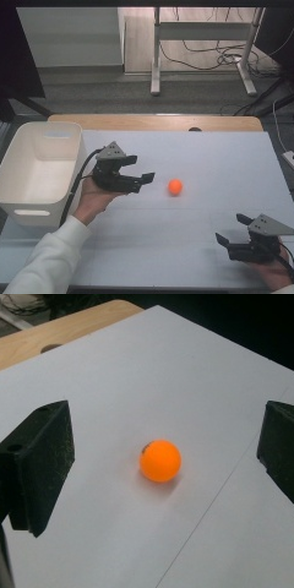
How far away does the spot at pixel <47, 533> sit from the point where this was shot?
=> 21.4 centimeters
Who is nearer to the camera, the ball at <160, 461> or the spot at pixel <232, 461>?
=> the ball at <160, 461>
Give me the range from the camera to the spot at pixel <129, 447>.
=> 28.8 centimeters
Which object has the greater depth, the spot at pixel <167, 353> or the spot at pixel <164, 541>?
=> the spot at pixel <167, 353>
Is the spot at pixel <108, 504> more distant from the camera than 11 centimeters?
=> yes
